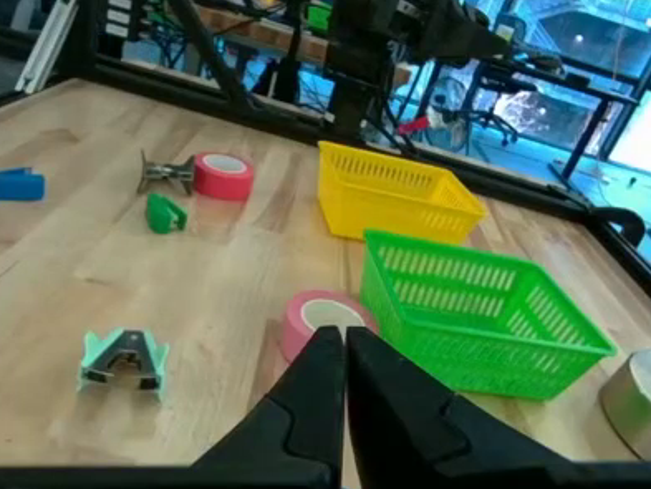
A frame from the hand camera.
In this frame, does nudging the gripper right put more distance between it and the green tray located at (507, 352)?
=> No
Seen in the photo, is the green tray located at (507, 352) positioned left or right of the pink tape roll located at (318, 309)?
=> Right
